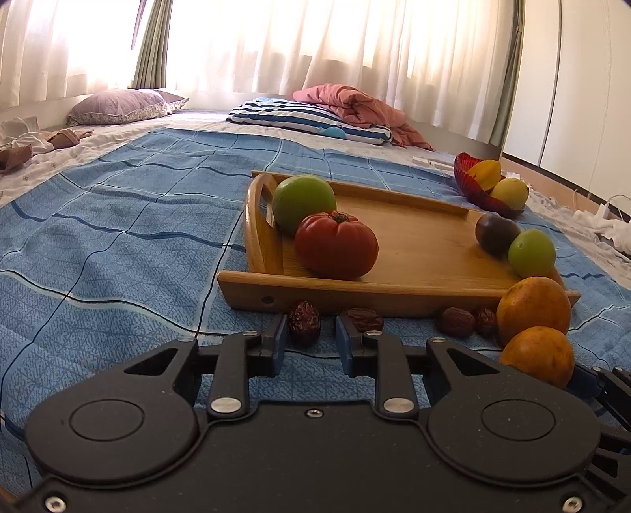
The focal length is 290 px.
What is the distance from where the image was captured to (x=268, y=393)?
0.127m

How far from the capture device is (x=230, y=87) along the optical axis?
4.873ft

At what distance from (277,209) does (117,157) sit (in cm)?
38.4

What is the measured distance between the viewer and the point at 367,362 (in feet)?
0.315

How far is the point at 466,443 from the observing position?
0.142ft

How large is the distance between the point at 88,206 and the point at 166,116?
1280mm

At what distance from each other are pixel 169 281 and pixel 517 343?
23.0 cm

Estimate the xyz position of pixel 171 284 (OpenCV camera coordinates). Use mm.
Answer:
(-97, 24, 182)

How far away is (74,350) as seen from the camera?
116 millimetres

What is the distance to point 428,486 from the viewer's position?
0.116ft

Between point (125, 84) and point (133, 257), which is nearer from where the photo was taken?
point (133, 257)

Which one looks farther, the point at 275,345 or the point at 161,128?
the point at 161,128

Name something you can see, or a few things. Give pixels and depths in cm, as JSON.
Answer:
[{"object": "red bowl", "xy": [469, 182], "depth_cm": 57.9}, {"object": "green apple", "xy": [303, 202], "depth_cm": 24.8}, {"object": "dark plum", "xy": [495, 233], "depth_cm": 30.9}, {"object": "red tomato", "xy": [336, 245], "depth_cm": 19.9}, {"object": "wooden tray", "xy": [414, 245], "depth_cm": 30.4}]

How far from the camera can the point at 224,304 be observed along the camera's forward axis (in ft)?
0.576

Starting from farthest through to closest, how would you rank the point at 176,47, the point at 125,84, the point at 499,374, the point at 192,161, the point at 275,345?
the point at 176,47, the point at 125,84, the point at 192,161, the point at 275,345, the point at 499,374

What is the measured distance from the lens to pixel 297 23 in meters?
1.320

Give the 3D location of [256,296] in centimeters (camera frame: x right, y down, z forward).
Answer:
(-3.4, 2.8, 17.2)

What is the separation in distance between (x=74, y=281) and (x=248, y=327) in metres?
0.136
